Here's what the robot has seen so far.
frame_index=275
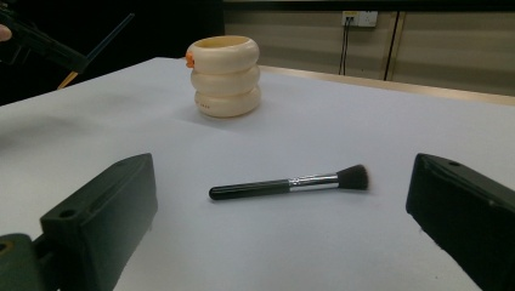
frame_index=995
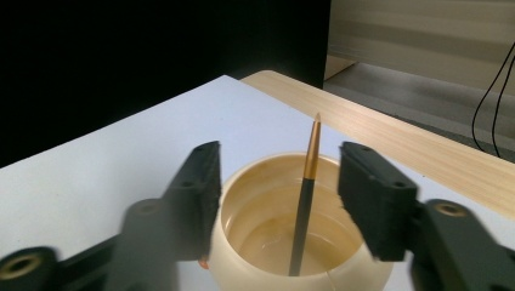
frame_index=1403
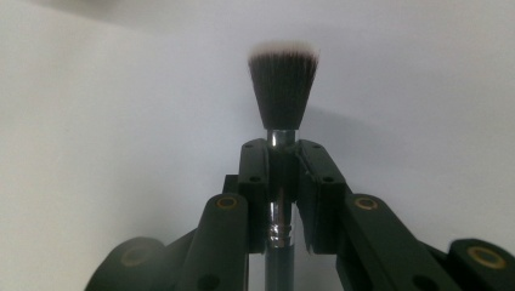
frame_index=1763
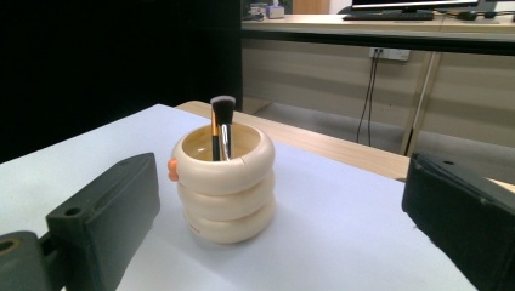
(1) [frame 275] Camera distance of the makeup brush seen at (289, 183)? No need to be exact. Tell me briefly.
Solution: 24cm.
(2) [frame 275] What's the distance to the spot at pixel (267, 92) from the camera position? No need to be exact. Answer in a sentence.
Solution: Its depth is about 46cm.
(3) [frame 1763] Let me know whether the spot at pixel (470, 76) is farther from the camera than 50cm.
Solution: yep
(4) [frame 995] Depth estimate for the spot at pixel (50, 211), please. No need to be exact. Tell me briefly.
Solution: Close to 29cm.
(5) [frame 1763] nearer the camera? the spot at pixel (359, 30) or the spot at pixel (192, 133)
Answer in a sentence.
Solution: The spot at pixel (192, 133) is closest.
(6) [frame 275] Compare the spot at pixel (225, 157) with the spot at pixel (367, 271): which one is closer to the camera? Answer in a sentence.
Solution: It looks like the spot at pixel (367, 271) is nearer.
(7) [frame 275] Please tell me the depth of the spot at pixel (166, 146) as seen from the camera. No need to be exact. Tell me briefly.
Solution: Approximately 33cm.
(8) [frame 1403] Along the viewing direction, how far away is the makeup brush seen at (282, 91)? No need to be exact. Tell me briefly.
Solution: 8cm.
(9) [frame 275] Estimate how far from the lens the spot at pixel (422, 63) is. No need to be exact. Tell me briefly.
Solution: Somewhere near 135cm.
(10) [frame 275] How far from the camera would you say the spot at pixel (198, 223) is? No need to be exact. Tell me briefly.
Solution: Close to 22cm.
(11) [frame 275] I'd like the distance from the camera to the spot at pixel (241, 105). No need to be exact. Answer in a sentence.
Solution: The spot at pixel (241, 105) sits about 38cm away.
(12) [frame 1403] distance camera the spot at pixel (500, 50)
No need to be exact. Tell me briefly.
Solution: About 13cm.
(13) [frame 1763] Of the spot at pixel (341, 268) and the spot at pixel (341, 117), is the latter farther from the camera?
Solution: yep
